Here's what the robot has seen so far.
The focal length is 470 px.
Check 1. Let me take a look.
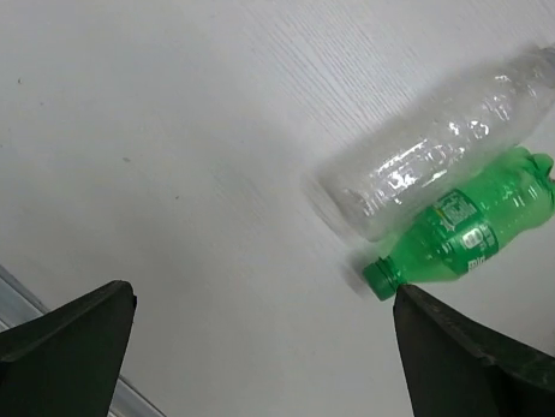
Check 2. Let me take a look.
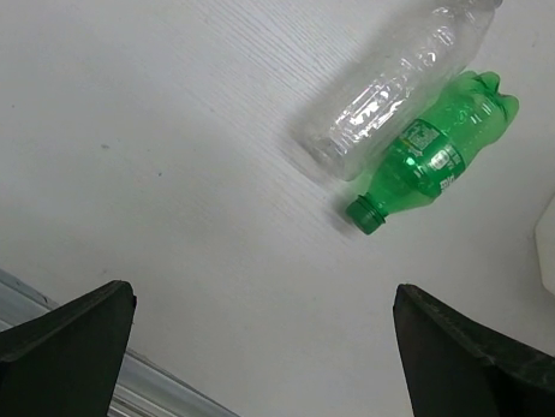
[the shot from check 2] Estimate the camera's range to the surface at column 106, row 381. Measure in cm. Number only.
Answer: 12.8
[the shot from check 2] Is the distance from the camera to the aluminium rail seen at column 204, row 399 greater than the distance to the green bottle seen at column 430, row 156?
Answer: yes
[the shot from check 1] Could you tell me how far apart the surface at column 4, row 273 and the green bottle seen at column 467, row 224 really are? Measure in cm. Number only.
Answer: 36.5
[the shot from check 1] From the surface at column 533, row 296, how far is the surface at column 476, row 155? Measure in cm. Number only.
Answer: 15.5
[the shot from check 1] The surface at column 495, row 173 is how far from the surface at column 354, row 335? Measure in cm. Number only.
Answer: 17.5
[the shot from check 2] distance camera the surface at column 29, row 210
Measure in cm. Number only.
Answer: 38.6
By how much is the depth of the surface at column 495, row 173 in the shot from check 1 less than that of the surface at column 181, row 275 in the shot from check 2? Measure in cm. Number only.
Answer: 5.7
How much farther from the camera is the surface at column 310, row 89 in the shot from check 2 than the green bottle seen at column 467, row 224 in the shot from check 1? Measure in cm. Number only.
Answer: 7.0
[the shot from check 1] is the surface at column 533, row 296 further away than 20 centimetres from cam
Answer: yes
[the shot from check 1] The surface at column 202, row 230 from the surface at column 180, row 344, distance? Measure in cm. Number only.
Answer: 10.1
